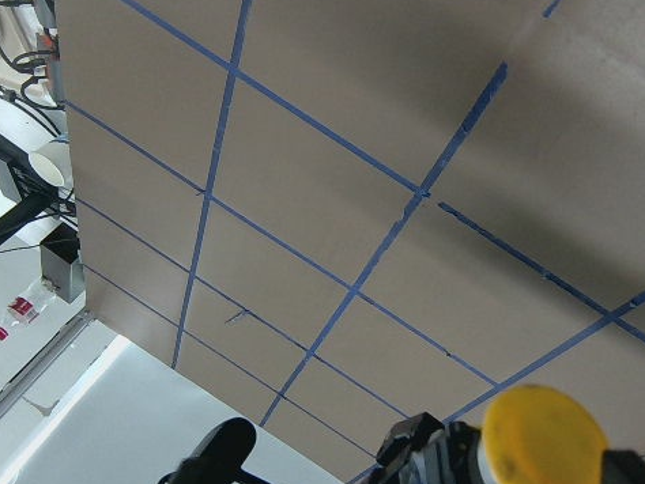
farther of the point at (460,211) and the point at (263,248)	The point at (263,248).
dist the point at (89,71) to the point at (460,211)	502 millimeters.
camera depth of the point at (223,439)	350 millimeters.
